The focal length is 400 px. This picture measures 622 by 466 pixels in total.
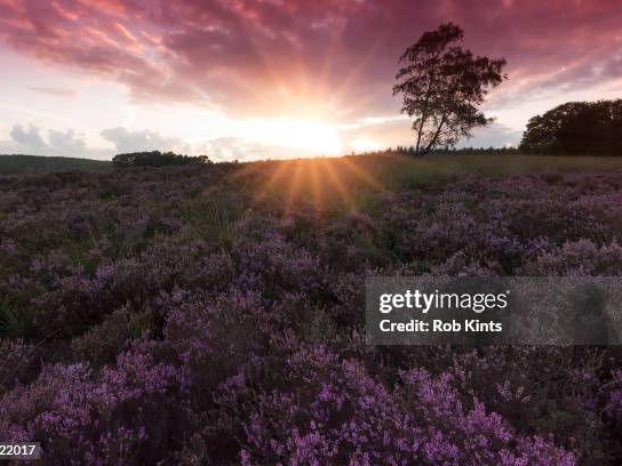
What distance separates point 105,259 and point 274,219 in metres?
2.66

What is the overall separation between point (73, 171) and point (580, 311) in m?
24.5

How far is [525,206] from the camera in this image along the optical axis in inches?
255

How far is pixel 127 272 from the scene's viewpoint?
436 cm

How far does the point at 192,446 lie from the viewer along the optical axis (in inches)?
82.3

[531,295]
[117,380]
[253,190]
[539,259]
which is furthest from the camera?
[253,190]

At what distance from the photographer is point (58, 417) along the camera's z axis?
213cm

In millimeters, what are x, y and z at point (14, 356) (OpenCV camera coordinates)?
(-2321, 970, 3074)

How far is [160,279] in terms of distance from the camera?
4.33m

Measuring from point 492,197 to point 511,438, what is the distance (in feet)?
26.0

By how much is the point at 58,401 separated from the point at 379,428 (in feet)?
5.97

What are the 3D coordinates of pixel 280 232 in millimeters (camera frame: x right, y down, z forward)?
(-467, -9, 6109)

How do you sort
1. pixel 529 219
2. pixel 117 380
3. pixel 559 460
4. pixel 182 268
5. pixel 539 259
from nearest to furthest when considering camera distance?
pixel 559 460, pixel 117 380, pixel 539 259, pixel 182 268, pixel 529 219

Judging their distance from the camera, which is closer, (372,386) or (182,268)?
(372,386)

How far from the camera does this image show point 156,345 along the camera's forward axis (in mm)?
2983

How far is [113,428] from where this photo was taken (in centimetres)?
216

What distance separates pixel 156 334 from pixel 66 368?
0.78 m

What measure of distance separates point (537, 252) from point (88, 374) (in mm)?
4466

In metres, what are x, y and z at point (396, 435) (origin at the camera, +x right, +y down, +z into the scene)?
(0.39, 0.92, 1.82)

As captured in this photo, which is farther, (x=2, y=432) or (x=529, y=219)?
(x=529, y=219)

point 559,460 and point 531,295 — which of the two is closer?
point 559,460

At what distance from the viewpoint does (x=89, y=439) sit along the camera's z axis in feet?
6.80

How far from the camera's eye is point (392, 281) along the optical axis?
3615mm
